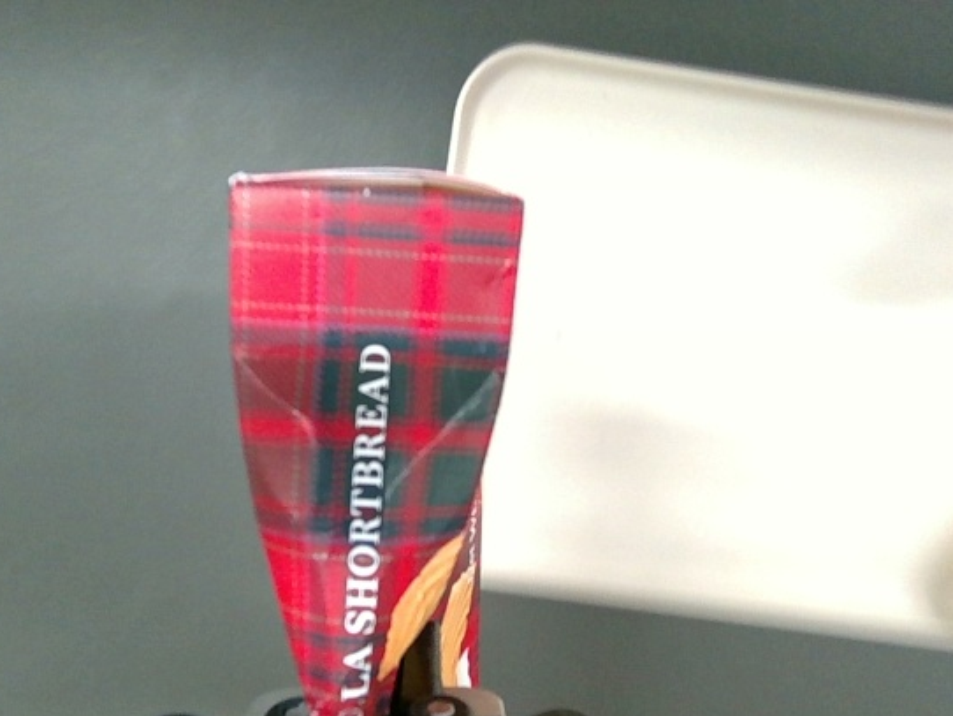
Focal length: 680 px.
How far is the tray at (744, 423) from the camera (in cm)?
34.5
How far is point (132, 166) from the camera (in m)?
0.324
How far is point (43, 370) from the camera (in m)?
0.345
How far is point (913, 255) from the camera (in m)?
0.333
